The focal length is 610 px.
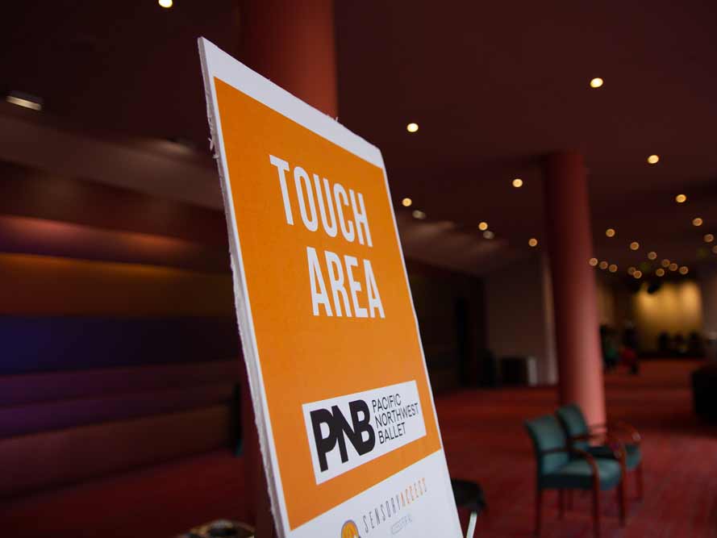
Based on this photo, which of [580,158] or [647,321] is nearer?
[580,158]

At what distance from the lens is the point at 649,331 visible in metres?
28.6

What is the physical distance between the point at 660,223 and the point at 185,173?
1078cm

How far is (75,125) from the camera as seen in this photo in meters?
6.66

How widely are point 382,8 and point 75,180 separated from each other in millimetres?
4657

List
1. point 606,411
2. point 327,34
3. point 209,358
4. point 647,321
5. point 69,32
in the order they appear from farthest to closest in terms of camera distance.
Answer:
point 647,321, point 606,411, point 209,358, point 69,32, point 327,34

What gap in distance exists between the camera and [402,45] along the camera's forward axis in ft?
15.8

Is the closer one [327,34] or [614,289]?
[327,34]

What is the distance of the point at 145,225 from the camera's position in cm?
808

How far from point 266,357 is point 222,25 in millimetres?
3937

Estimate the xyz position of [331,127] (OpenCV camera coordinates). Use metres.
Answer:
(-0.07, -0.38, 1.62)

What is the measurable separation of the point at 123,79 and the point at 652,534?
5.71 m

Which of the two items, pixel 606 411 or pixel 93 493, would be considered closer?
pixel 93 493

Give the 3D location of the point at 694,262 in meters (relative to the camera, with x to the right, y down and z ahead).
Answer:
(12.97, -0.25, 23.42)

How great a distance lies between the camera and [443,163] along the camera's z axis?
8420mm

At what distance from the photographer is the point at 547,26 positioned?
4.59 m

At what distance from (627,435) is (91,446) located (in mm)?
7166

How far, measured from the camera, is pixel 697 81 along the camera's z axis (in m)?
5.80

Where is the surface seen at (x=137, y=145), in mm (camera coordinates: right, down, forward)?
(-2681, -1497, 7410)

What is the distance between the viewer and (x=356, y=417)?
1366mm

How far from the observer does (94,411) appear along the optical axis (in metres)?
7.35

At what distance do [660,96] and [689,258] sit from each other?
719 inches

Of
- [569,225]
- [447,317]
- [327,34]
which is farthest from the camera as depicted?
[447,317]
